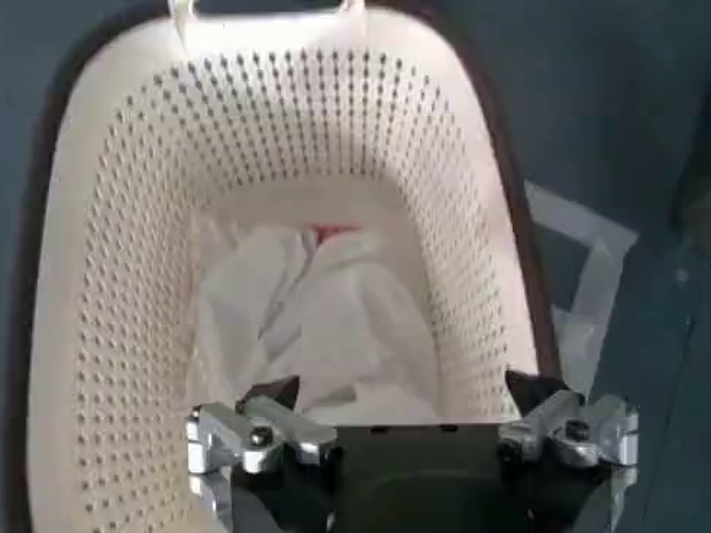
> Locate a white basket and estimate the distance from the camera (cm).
column 110, row 259, 39 centimeters
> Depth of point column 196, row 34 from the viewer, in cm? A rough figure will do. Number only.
40
